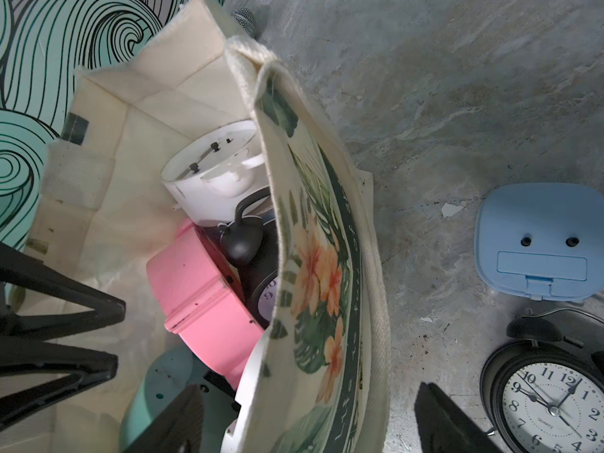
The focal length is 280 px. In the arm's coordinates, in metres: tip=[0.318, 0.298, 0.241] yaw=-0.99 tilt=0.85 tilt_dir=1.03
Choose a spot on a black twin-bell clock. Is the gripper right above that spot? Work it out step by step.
Black twin-bell clock: at (555, 411)
Spot straight below the gripper: (405, 350)
Offset right in the image ≈ 0.112 m
Offset up in the image ≈ -0.035 m
Image right, in the arm's axes = (cos(yaw), sin(yaw)) = (cos(-0.99), sin(-0.99)) = (0.549, -0.836)
Image up, in the arm's axes = (-sin(yaw), cos(yaw)) = (0.836, 0.549)
Move = offset right · image right + offset up · image up = 0.112 · (0.549, -0.836) + (-0.035) · (0.836, 0.549) = (0.032, -0.113) m
New position = tip + move = (0.318, 0.298) + (0.032, -0.113) = (0.350, 0.185) m
Distance to move = √(0.032² + (-0.113)²) = 0.117 m
Lined up (within 0.02 m)? 0.117 ≥ 0.02, so no
